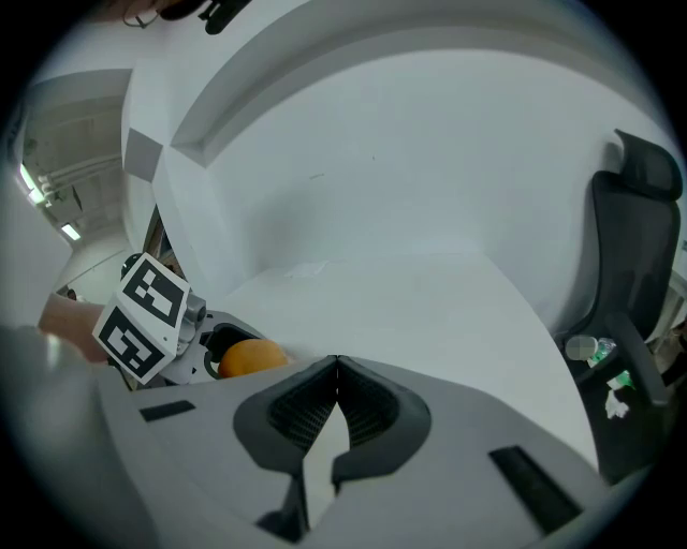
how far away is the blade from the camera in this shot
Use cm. Can't see any blade.
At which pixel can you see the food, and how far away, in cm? (250, 357), 16.1 centimeters
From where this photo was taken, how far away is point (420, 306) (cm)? 26.8
